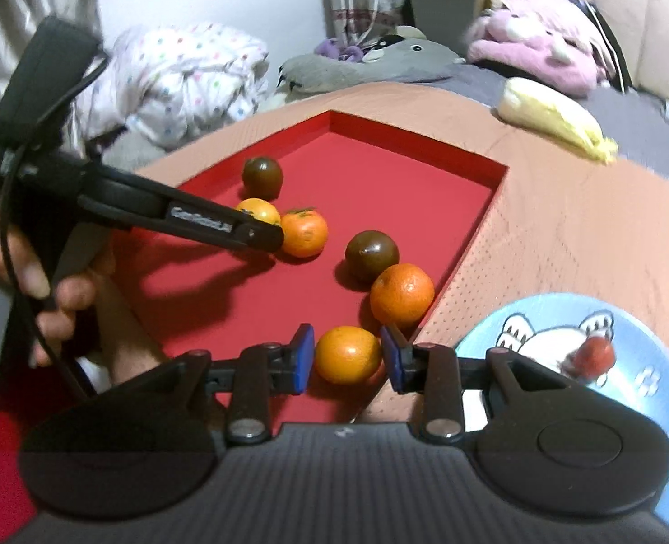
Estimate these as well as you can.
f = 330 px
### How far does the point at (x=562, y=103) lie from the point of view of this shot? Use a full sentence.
The estimated depth of the point at (x=562, y=103) from the camera is 38.0 centimeters.

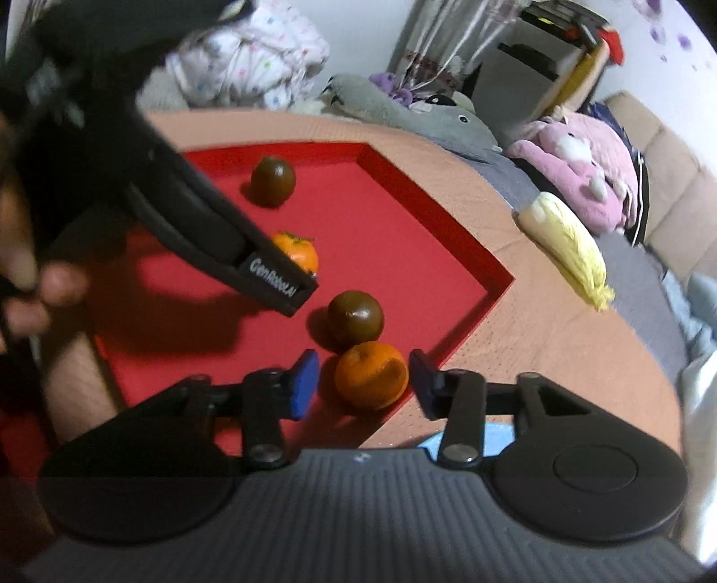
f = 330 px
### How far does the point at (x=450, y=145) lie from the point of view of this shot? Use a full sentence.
The estimated depth of the point at (x=450, y=145) from the camera is 66.4 centimeters.

